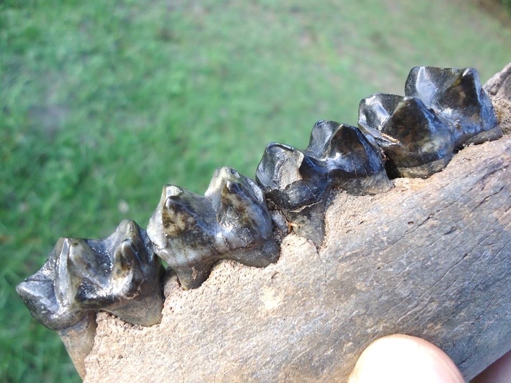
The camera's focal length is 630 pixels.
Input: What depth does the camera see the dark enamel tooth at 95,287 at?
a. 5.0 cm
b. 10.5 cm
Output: b. 10.5 cm
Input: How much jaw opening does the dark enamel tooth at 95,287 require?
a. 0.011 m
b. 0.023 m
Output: b. 0.023 m
